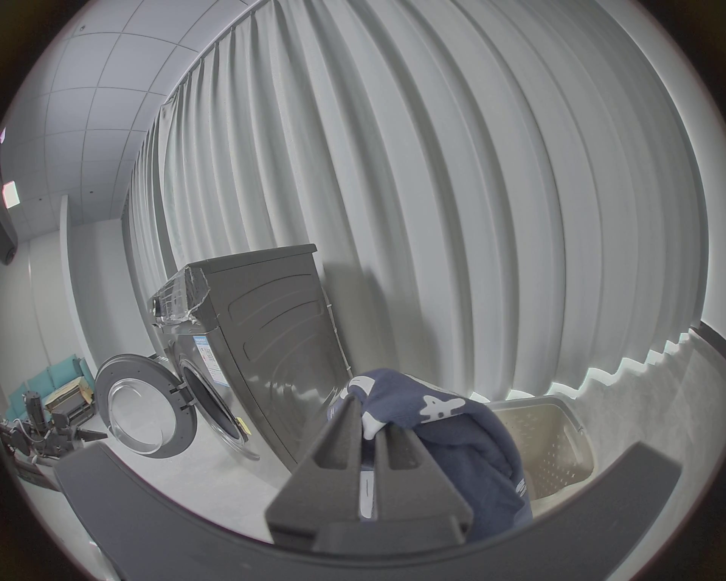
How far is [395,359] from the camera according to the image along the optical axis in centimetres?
81.2

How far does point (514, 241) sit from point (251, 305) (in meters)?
0.836

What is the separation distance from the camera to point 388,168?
0.678 meters

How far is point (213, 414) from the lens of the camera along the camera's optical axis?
1.773 feet

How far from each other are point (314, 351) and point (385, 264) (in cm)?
38.9

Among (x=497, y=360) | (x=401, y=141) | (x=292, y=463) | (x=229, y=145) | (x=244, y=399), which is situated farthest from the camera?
(x=229, y=145)

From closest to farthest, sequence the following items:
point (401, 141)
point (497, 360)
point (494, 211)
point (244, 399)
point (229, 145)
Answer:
point (244, 399), point (494, 211), point (401, 141), point (497, 360), point (229, 145)

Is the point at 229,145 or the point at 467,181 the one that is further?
the point at 229,145

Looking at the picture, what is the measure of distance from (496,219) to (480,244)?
0.337ft

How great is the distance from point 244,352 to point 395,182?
73.6 cm

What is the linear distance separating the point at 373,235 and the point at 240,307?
1.615ft

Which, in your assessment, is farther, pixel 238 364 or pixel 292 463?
pixel 292 463

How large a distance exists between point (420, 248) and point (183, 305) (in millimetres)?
714

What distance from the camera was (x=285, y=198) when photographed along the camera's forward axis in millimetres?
801

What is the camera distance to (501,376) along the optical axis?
2.154 feet

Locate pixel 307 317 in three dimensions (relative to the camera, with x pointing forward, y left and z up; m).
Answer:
(0.548, 0.161, -0.078)

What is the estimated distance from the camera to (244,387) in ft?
1.083

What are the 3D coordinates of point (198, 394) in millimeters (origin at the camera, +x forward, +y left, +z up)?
(533, 607, -382)

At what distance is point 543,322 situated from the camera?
0.574 meters

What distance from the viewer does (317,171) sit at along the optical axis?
717 mm

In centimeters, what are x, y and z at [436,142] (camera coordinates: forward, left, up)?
(56.9, -25.9, 52.5)

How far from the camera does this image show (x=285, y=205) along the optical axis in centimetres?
80.6
